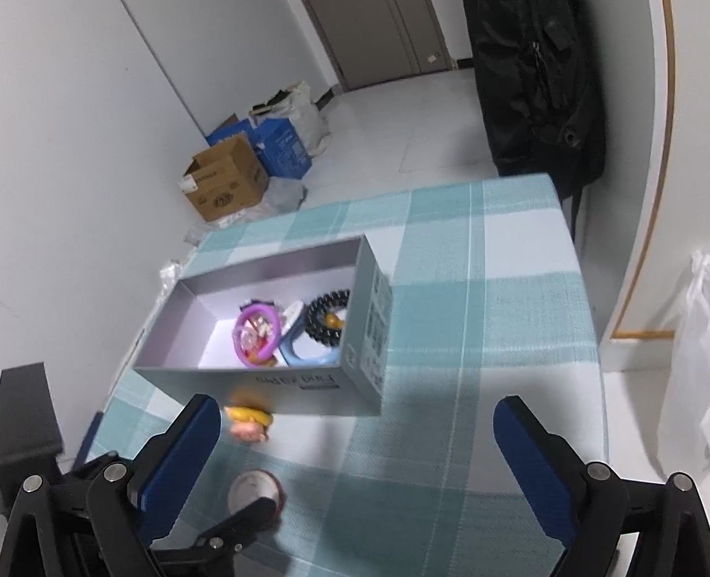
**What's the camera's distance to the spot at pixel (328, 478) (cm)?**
18.0 cm

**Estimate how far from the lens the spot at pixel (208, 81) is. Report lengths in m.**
1.256 m

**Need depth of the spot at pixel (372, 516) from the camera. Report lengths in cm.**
15.5 cm

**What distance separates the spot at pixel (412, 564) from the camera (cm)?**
12.9 cm

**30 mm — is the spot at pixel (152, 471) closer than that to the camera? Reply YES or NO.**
NO

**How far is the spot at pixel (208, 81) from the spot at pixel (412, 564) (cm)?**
171.5 cm

